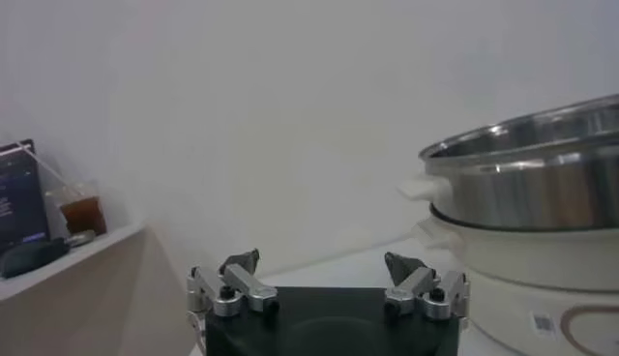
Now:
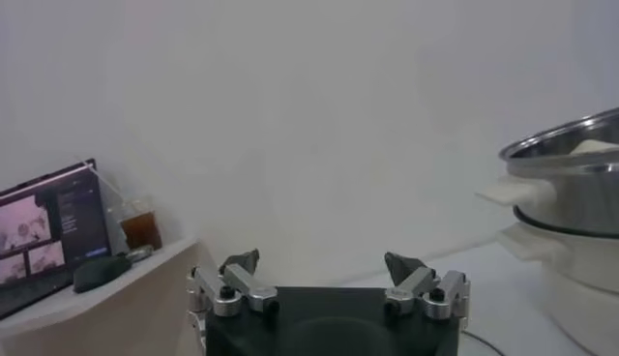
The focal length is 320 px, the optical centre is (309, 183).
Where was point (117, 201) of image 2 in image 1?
[57, 185]
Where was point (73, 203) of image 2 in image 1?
[7, 185]
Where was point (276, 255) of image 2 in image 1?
[223, 242]
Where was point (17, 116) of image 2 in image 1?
out of view
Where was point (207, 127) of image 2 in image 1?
[156, 112]
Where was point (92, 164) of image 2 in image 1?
[29, 146]
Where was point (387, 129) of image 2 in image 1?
[334, 123]
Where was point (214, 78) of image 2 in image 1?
[164, 63]
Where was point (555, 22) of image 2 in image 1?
[488, 33]
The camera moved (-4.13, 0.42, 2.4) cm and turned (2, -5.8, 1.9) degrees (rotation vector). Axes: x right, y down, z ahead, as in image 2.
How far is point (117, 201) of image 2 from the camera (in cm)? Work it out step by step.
In image 1: (57, 185)
Lens distortion: small
Without the rotation = (57, 185) rotated by (-2, 5.8, -1.9) degrees = (106, 203)
Disparity in x = 106 - 117 = -11 px
Pixels from centre = 106 - 309 = -203 px
Depth = (focal length * move right - pixels from centre * move ahead) / disparity = (320 * (-4.13) - (-203) * 2.4) / (-11) = (-1321.6 - (-487.2)) / (-11) = -834.4 / (-11) = 75.9 cm
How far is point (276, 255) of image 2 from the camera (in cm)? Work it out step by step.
In image 1: (223, 242)
Lens distortion: small
Without the rotation = (223, 242) rotated by (-2, 5.8, -1.9) degrees = (259, 255)
Disparity in x = 259 - 276 = -17 px
Pixels from centre = 259 - 309 = -50 px
Depth = (focal length * move right - pixels from centre * move ahead) / disparity = (320 * (-4.13) - (-50) * 2.4) / (-17) = (-1321.6 - (-120)) / (-17) = -1201.6 / (-17) = 70.7 cm
